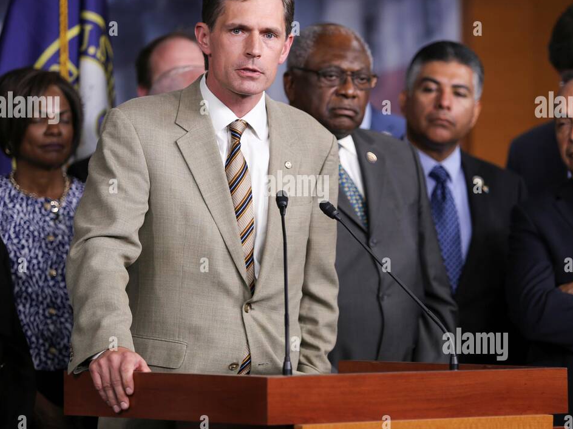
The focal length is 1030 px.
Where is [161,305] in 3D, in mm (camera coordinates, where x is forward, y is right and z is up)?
(2616, -315, -229)

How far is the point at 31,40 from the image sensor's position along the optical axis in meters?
4.48

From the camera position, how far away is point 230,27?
105 inches

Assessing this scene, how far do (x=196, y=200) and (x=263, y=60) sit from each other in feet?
1.30

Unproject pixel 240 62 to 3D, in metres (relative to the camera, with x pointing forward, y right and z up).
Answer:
(2.65, -0.12, 0.39)

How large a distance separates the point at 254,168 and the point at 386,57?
460cm

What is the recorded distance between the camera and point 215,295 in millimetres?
2613

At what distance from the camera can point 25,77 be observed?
12.9 ft

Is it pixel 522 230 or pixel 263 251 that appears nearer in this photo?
pixel 263 251

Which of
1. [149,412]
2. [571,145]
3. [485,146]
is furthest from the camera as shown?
[485,146]

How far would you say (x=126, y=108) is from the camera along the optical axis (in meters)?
2.70

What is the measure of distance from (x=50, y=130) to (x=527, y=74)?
15.1 feet

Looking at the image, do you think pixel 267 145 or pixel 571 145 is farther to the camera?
pixel 571 145

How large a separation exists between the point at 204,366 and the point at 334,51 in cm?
165

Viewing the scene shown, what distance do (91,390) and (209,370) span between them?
386mm

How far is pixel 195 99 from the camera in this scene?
278cm

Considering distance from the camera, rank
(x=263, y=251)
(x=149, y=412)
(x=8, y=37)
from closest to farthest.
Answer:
(x=149, y=412) < (x=263, y=251) < (x=8, y=37)

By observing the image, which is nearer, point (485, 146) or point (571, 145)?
point (571, 145)

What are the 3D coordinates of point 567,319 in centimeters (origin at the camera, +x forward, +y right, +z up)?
(345, 94, -35)

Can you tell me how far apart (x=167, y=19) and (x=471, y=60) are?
310 cm

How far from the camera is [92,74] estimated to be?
4.50 metres

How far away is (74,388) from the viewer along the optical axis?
234 cm

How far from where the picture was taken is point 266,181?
273cm
